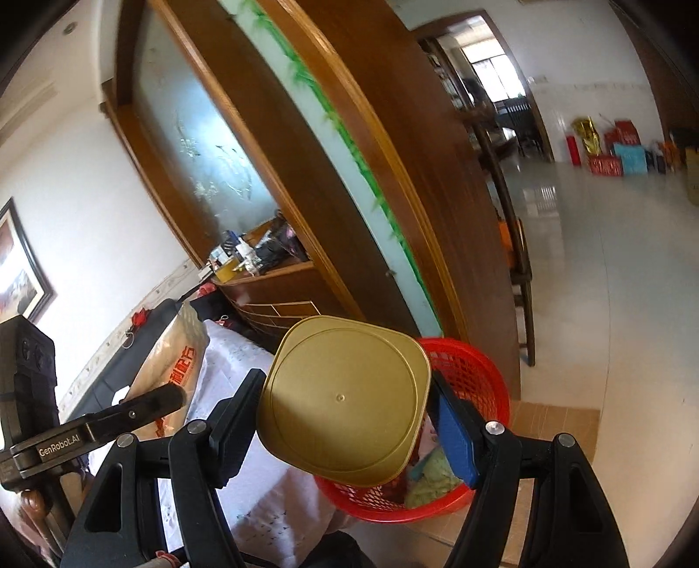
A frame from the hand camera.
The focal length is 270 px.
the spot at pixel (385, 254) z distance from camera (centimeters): 63.6
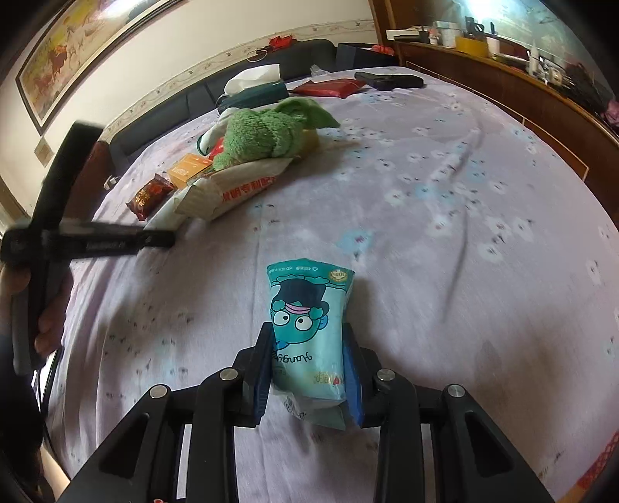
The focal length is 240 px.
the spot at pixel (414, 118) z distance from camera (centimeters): 26.3
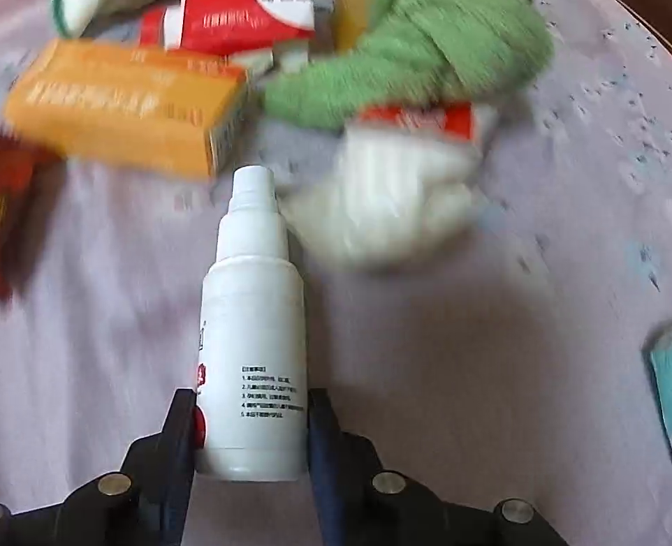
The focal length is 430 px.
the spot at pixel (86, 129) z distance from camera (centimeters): 14.5
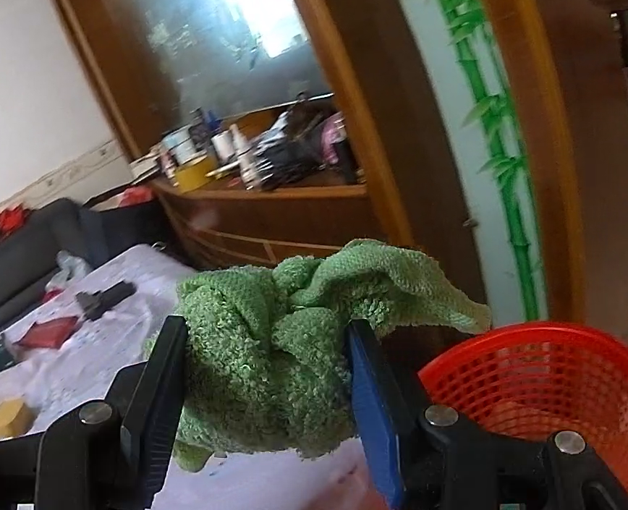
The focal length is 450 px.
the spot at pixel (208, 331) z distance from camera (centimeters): 10.9
